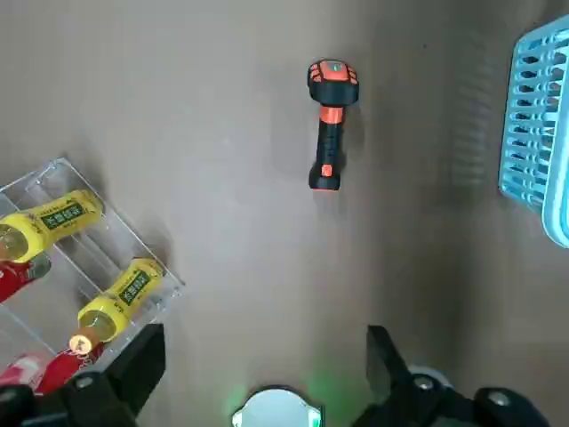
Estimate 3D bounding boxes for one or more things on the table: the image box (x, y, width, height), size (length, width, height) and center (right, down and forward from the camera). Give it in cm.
1. black orange barcode scanner: [308, 60, 51, 130], [18.8, 6.8, 9.2], [6.9, -13.2, 52.4] cm

